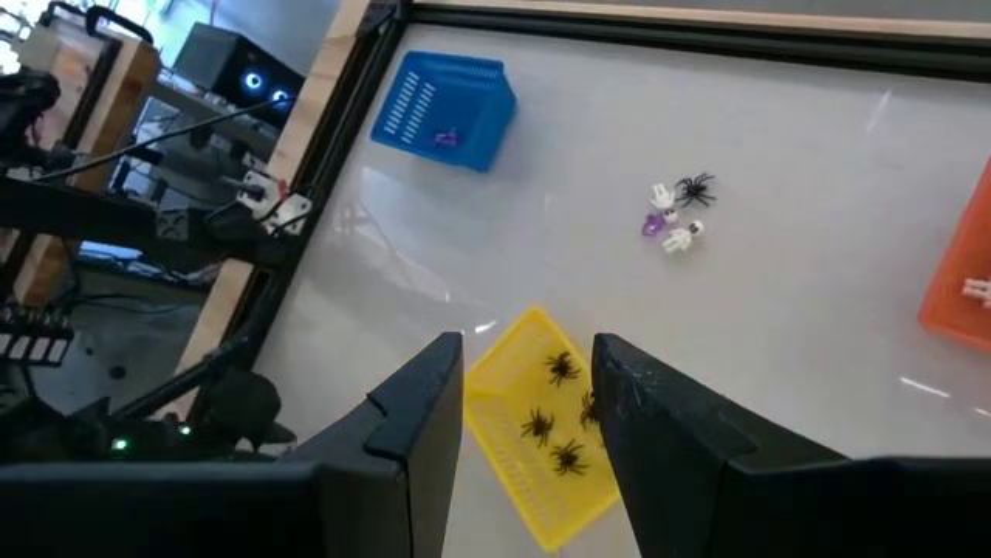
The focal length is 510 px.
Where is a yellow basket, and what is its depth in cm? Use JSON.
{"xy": [562, 501], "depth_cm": 41.3}
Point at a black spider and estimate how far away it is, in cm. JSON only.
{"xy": [538, 427], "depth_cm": 44.3}
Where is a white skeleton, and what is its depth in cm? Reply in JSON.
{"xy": [678, 239], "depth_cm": 40.6}
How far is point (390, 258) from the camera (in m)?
0.598
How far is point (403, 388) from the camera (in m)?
0.078
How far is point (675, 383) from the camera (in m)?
0.081
